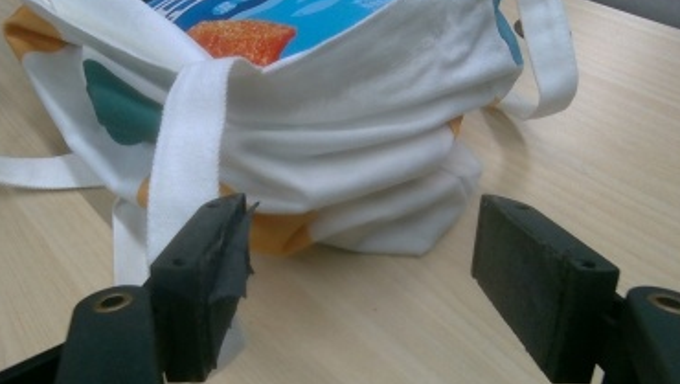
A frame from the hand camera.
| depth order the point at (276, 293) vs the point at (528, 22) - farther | point at (528, 22) |
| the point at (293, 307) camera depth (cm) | 20.2 |
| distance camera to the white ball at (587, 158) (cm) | no white ball in view |
